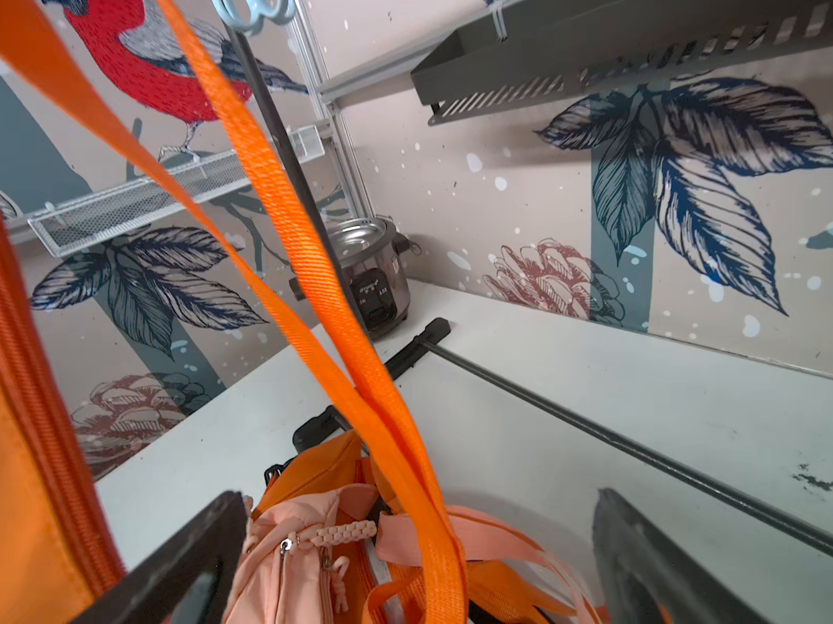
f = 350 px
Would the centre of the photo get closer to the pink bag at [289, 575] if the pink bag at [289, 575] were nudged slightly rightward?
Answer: yes
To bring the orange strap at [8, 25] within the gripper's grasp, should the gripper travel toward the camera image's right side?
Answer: no
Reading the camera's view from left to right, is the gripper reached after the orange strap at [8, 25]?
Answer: yes
